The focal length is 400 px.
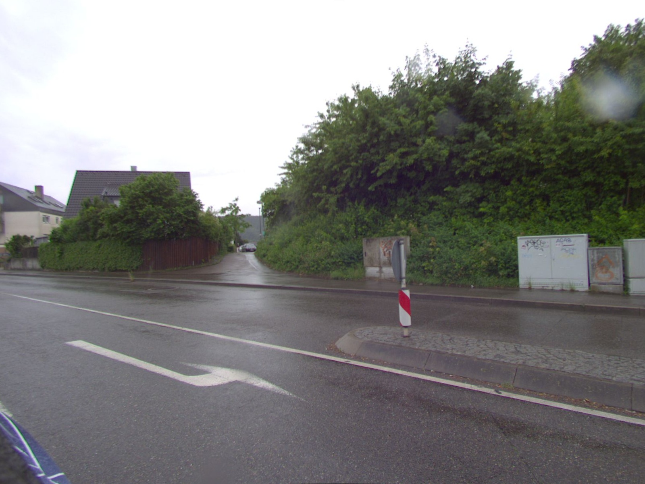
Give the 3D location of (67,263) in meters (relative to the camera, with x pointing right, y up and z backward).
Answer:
(-16.75, -1.36, -27.32)

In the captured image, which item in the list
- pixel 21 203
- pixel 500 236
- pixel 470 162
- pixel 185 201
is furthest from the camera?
pixel 21 203

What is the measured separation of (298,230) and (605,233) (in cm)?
1326

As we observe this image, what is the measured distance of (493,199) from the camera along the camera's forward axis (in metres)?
15.0

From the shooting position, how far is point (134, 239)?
2267 cm

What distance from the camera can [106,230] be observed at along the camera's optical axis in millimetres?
24681

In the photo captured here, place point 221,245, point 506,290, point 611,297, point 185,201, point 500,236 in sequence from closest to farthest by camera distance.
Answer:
point 611,297 < point 506,290 < point 500,236 < point 185,201 < point 221,245

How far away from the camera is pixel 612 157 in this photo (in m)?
12.7

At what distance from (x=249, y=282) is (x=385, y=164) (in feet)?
22.9

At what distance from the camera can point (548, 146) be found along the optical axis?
13.7 metres

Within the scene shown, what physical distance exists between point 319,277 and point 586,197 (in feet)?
33.9

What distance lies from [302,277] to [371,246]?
12.2 feet

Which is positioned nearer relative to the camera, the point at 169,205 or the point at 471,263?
the point at 471,263

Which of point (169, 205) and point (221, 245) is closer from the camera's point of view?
point (169, 205)

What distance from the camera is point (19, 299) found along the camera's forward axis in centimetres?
1341

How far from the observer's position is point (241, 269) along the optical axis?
74.1 feet

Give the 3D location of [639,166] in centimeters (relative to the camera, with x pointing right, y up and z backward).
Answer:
(1202, 277, -1464)

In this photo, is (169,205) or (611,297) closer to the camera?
(611,297)

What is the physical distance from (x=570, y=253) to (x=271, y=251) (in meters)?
15.1

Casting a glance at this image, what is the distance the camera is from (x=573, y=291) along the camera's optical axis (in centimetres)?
1095

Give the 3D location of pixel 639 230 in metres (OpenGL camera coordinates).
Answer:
(10.23, 0.37, -12.46)

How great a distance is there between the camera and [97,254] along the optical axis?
24841mm

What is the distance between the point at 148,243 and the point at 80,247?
613cm
